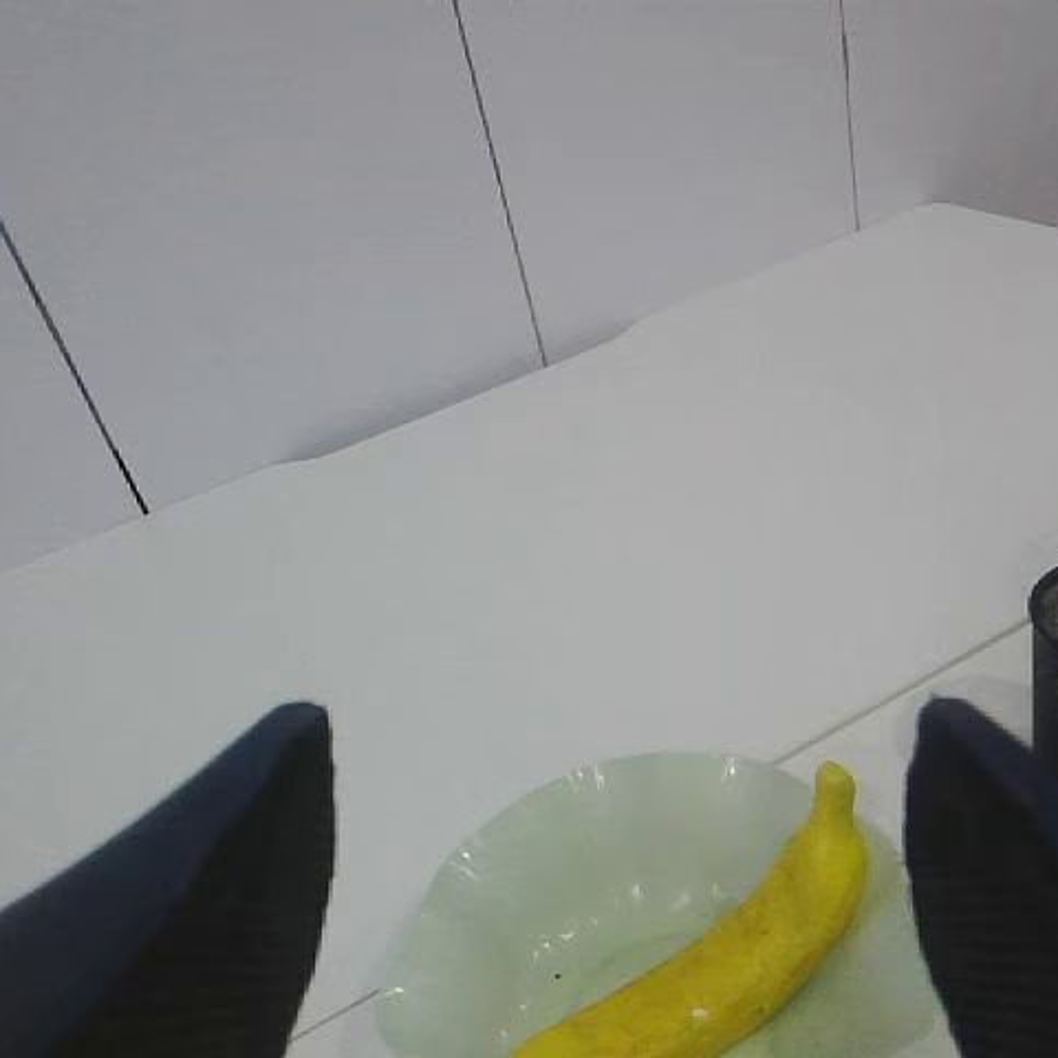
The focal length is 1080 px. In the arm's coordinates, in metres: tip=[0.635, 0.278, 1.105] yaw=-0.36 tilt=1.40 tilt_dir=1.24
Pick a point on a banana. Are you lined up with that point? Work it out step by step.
Banana: at (730, 959)
Spot straight below the gripper: below the image
Offset right in the image ≈ -0.006 m
Offset up in the image ≈ 0.198 m
Image right, in the arm's axes = (cos(yaw), sin(yaw)) = (cos(-0.36), sin(-0.36)) = (0.936, -0.352)
Image up, in the arm's axes = (-sin(yaw), cos(yaw)) = (0.352, 0.936)
Move = offset right × image right + offset up × image up = -0.006 × (0.936, -0.352) + 0.198 × (0.352, 0.936) = (0.064, 0.187) m
Target = tip + move = (0.635, 0.278) + (0.064, 0.187) = (0.699, 0.465) m
Distance to move = √(0.064² + 0.187²) = 0.198 m
Lined up (within 0.02 m)? 0.198 ≥ 0.02, so no
